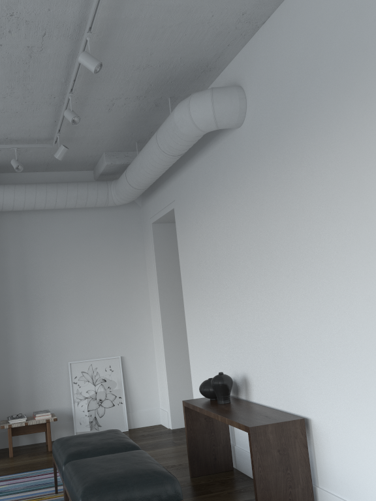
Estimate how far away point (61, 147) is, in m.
5.458
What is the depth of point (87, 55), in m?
3.597
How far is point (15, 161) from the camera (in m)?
5.756
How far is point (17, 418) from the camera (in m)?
6.356
